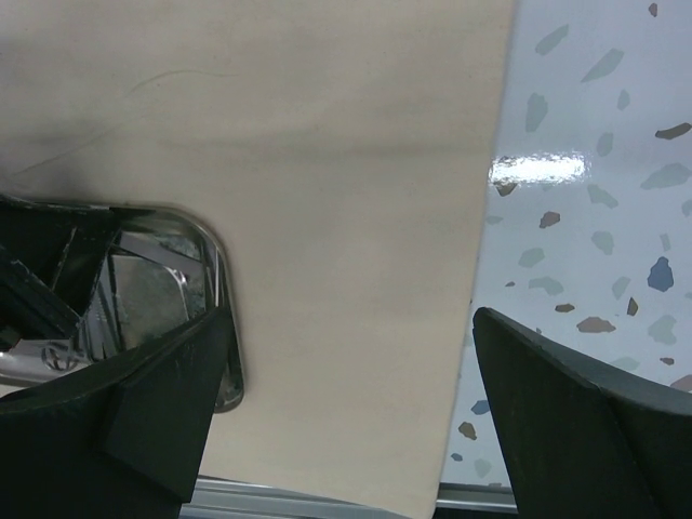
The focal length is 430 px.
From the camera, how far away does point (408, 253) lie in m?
0.245

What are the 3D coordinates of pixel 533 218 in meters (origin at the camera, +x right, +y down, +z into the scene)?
(0.095, -0.025, 0.226)

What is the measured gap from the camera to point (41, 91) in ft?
0.751

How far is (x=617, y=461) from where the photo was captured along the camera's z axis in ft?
0.225

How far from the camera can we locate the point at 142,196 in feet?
0.822

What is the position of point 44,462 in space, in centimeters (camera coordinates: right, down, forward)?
(-4.5, 2.9, 6.1)

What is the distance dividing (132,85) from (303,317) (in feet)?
0.533

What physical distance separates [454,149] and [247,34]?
0.114 m

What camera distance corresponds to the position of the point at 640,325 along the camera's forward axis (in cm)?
24.7

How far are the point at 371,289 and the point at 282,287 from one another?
5.6 cm

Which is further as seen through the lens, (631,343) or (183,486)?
(631,343)

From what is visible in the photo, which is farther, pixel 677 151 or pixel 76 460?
pixel 677 151

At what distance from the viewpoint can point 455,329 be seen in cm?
26.6

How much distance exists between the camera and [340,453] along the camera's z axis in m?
0.338

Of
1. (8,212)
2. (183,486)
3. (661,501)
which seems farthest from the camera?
(8,212)

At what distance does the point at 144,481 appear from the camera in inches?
3.53

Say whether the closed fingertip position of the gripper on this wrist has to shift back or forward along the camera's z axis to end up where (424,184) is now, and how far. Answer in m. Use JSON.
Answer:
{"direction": "forward", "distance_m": 0.074}

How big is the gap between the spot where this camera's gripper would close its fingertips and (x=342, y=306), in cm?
12.0

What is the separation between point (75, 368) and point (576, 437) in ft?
1.206

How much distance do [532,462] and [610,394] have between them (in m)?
0.037

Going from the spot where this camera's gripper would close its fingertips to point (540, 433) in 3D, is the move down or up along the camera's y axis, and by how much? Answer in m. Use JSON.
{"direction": "down", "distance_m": 0.021}

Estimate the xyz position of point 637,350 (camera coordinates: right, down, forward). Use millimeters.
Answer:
(172, 51, 255)

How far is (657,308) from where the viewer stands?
24.0cm

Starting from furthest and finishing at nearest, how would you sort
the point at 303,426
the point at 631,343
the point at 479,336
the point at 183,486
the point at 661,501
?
the point at 303,426 > the point at 631,343 > the point at 479,336 > the point at 183,486 > the point at 661,501

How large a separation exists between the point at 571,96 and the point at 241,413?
30.4 cm

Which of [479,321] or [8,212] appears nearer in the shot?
[479,321]

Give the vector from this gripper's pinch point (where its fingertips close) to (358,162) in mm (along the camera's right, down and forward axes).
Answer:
(3, -72, 74)
